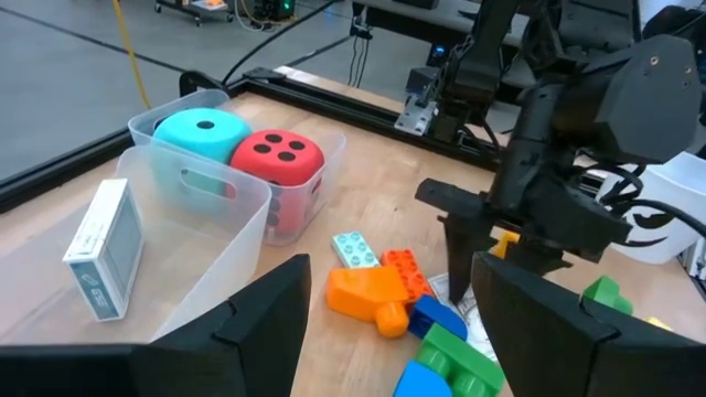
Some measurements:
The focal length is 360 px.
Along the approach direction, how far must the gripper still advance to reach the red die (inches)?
roughly 9.4 in
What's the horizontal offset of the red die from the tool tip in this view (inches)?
3.3 in left
